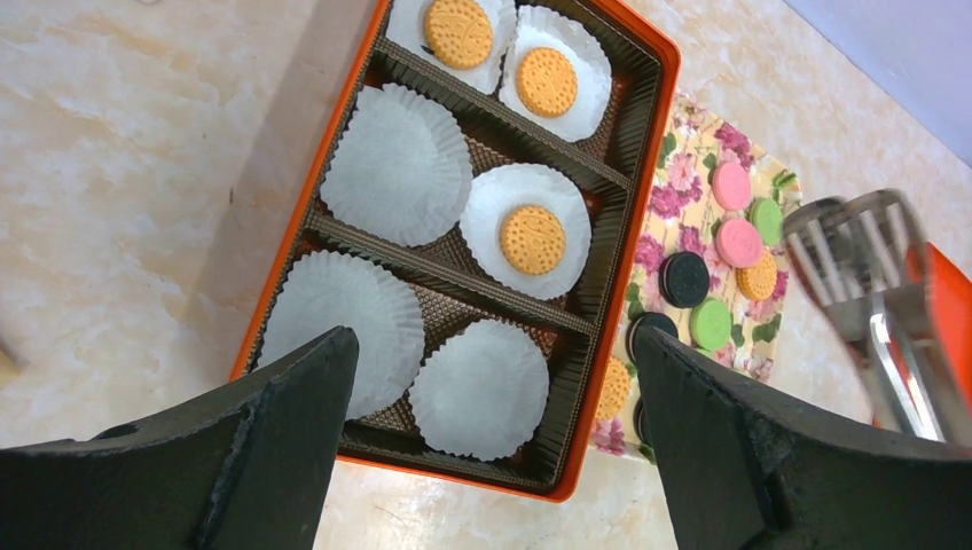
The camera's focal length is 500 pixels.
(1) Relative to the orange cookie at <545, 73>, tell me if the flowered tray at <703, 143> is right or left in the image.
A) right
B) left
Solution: A)
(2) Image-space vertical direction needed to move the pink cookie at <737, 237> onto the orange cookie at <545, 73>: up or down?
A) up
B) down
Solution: A)
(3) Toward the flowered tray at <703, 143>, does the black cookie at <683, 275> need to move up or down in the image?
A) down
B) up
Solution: B)
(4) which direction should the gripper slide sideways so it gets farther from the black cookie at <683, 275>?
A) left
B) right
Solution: A)
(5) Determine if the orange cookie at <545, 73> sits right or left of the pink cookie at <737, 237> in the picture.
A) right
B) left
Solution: B)
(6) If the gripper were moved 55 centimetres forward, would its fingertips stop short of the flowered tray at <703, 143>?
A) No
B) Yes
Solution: A)
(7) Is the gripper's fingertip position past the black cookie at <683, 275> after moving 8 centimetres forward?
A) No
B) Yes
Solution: A)
